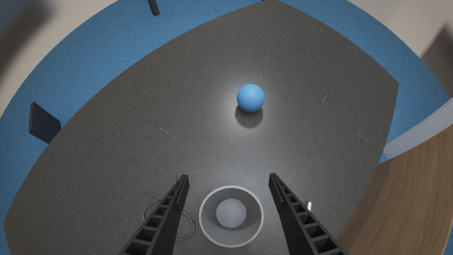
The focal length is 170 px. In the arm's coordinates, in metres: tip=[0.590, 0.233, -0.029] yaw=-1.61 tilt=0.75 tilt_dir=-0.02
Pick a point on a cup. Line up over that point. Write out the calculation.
Cup: pixel (231, 216)
Spot straight below the gripper: (229, 187)
Gap right in the image: about 0.002 m
Gap up in the image: about -0.045 m
Image right, in the arm's axes = (cos(yaw), sin(yaw)) = (cos(-1.61), sin(-1.61)) = (-0.039, -0.999)
Image up, in the arm's axes = (-sin(yaw), cos(yaw)) = (0.999, -0.039)
Move = gap right * image right + gap up * image up = 0.002 * (-0.039, -0.999) + (-0.045) * (0.999, -0.039) = (-0.045, 0.000) m
Target = tip + move = (0.590, 0.233) + (-0.045, 0.000) = (0.545, 0.233) m
Length of the move = sqrt((-0.045)^2 + 0.000^2) = 0.045 m
Lined up already (within 0.02 m)? 0.045 >= 0.02, so no
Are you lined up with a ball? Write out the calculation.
Ball: pixel (250, 98)
Spot straight below the gripper: (229, 187)
Gap right in the image: about 0.043 m
Gap up in the image: about 0.160 m
Image right, in the arm's axes = (cos(yaw), sin(yaw)) = (cos(-1.61), sin(-1.61)) = (-0.039, -0.999)
Image up, in the arm's axes = (-sin(yaw), cos(yaw)) = (0.999, -0.039)
Move = gap right * image right + gap up * image up = 0.043 * (-0.039, -0.999) + 0.160 * (0.999, -0.039) = (0.158, -0.049) m
Target = tip + move = (0.590, 0.233) + (0.158, -0.049) = (0.748, 0.184) m
Length of the move = sqrt(0.158^2 + (-0.049)^2) = 0.165 m
Lined up (within 0.02 m)? 0.165 >= 0.02, so no
